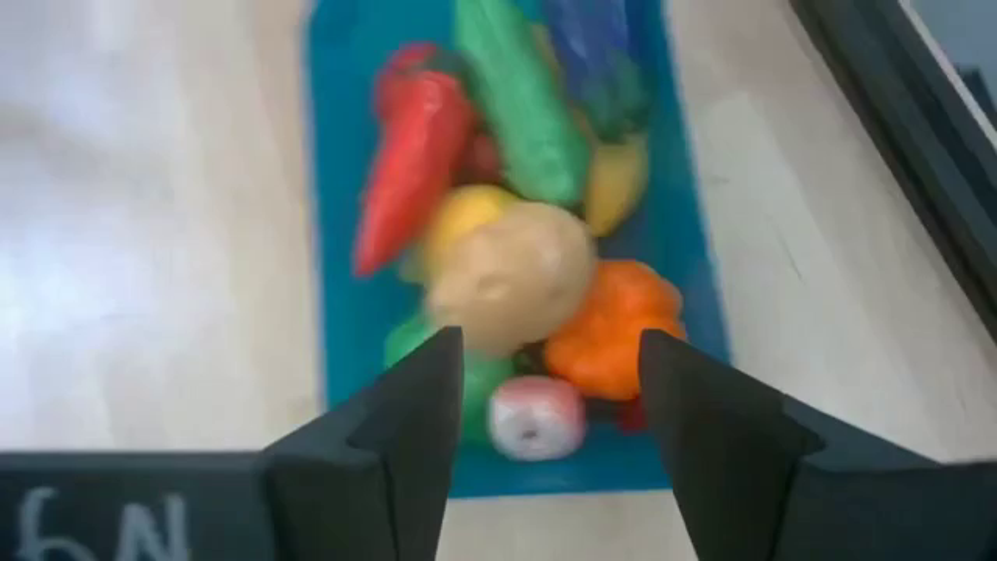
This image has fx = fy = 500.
Your fingertips get to the red pepper at (408, 148) if you move the hand 4.1 cm to the left, 3.7 cm up and 7.8 cm forward.
Seen from the wrist camera, the tan potato at (507, 289) is offset from the fingertips by 0.8 cm to the left.
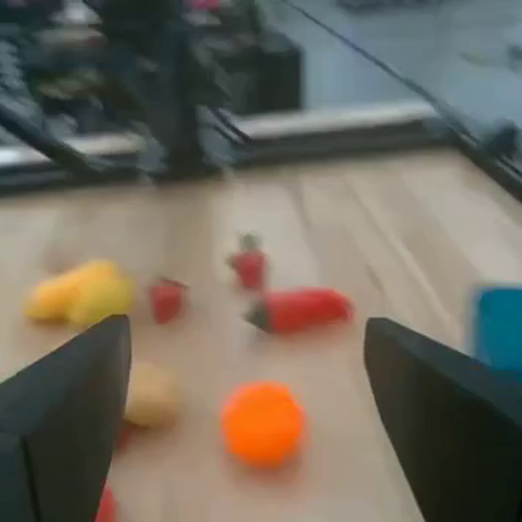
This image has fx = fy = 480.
Your fingertips get to the orange at (263, 422) if you move the hand 2.3 cm to the right, 13.3 cm down and 13.9 cm forward.
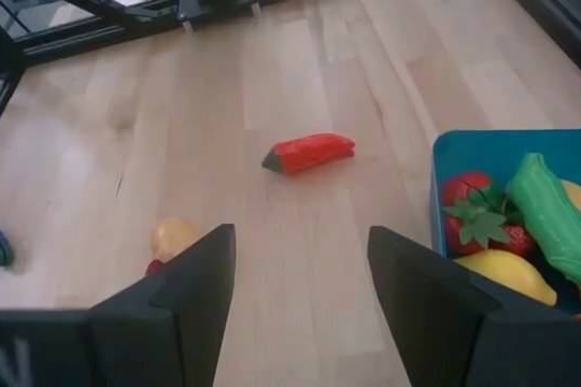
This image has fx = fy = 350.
Your fingertips get to the lemon at (502, 272) if you move the hand 13.6 cm to the right, 6.8 cm down and 8.8 cm forward.
